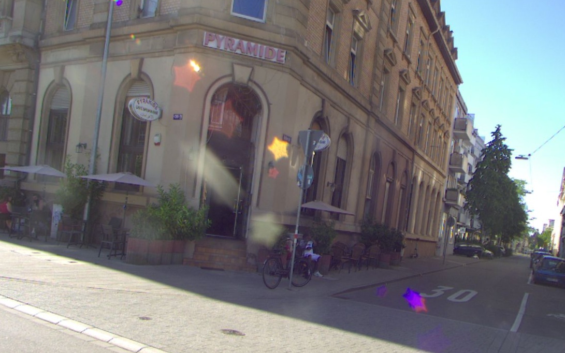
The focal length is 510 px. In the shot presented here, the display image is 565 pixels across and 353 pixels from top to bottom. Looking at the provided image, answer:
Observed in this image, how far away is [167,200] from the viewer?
46.4 feet

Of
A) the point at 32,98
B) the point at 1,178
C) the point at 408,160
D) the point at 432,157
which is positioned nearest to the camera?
the point at 32,98

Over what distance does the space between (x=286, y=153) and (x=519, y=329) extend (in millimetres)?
7903

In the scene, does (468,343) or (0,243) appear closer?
(468,343)

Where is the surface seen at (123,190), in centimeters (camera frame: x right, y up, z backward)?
(-475, -44, -1592)

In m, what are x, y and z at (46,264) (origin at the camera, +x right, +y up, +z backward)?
(-4.94, -1.81, -11.08)

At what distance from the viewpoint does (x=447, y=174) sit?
39.9 m

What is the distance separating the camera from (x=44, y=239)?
16308 mm

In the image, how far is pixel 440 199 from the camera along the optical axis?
38286 millimetres

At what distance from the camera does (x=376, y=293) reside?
1381 cm

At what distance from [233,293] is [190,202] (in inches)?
167

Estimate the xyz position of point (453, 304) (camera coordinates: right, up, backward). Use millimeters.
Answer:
(4604, -3281, -13119)

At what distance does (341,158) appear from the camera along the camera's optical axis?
64.6 ft

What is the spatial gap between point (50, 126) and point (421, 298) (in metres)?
13.8

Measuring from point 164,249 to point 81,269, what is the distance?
2486 millimetres

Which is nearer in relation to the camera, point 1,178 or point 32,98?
point 32,98

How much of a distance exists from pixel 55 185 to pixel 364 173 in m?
11.7

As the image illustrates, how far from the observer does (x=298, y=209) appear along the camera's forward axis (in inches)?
646

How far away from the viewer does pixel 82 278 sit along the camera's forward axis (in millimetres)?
9865

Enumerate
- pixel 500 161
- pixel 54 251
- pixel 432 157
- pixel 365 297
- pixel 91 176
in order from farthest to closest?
pixel 500 161
pixel 432 157
pixel 91 176
pixel 54 251
pixel 365 297

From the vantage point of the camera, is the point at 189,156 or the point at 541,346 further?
the point at 189,156

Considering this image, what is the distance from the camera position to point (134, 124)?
16152 mm

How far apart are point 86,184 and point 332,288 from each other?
8.36 metres
